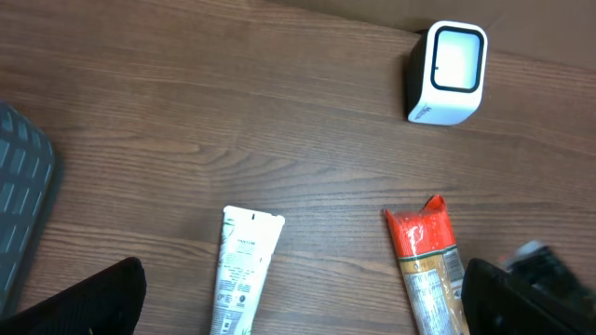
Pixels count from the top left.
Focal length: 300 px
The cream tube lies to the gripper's left.
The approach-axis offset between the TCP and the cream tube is 9.0 inches.
